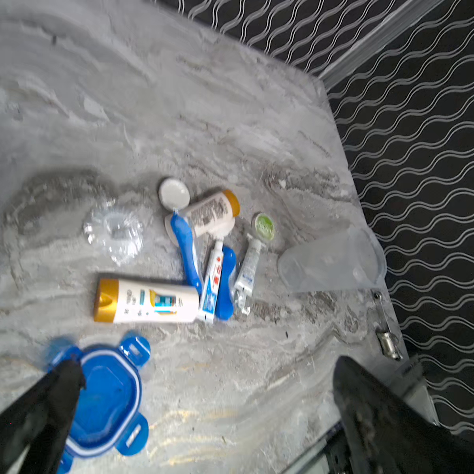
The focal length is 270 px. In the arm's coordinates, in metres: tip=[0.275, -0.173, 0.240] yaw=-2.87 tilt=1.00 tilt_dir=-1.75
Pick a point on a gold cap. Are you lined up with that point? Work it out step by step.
Gold cap: pixel (107, 295)
Where the gripper would land if it went straight down: (83, 352)
Offset right in the picture ≈ 0.010 m
Offset up in the picture ≈ 0.051 m
Picture right, in the arm's axes = (cos(yaw), sin(yaw)) = (cos(-2.87), sin(-2.87)) = (-0.963, -0.268)
Picture up, in the arm's axes = (-sin(yaw), cos(yaw)) = (0.268, -0.963)
Move = offset right * picture right + offset up * picture up = 0.010 * (-0.963, -0.268) + 0.051 * (0.268, -0.963) = (0.004, -0.052) m
Goal = tip + move = (0.275, -0.173) + (0.004, -0.052) = (0.279, -0.225) m
Length of the move = sqrt(0.004^2 + (-0.052)^2) = 0.052 m
Lined up (within 0.02 m)? 0.052 >= 0.02, so no
